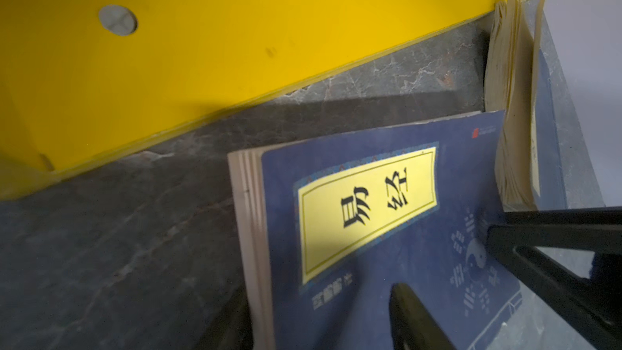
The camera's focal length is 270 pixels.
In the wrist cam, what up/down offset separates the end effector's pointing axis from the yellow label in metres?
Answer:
On the wrist cam picture, the yellow label is away from where the fingers aim, vertically, by 0.024 m up.
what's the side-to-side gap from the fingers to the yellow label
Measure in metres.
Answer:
Relative to the jaws, the side-to-side position of the yellow label is 0.016 m right.
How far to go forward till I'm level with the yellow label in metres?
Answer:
Ignoring sideways offset, the yellow label is ahead of the fingertips along the gripper's pointing direction by 0.021 m.
